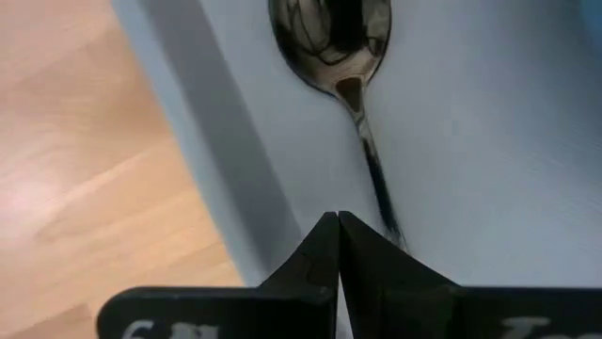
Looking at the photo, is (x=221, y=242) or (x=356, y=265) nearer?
(x=356, y=265)

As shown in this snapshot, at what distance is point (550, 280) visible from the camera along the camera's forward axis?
130 mm

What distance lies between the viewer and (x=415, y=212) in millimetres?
129

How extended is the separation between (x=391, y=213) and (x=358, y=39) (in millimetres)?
72

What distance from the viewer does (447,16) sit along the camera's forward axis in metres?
0.11

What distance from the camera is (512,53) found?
113 millimetres

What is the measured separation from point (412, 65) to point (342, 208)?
0.06 meters

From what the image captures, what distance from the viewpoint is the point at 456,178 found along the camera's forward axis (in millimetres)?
125

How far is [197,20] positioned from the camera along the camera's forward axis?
119 millimetres

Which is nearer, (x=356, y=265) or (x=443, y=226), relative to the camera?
(x=356, y=265)

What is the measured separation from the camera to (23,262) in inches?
5.79

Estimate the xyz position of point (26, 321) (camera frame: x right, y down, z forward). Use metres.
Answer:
(-0.142, 0.076, 0.155)

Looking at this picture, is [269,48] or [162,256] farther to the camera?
[162,256]

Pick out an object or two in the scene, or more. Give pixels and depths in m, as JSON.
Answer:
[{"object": "dark spoon", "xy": [331, 39], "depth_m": 0.116}]

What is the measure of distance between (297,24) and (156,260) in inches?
4.79

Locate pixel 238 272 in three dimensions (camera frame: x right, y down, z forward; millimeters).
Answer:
(-28, 43, 131)

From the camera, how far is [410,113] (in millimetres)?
120

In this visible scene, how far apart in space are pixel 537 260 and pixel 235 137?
0.14 meters
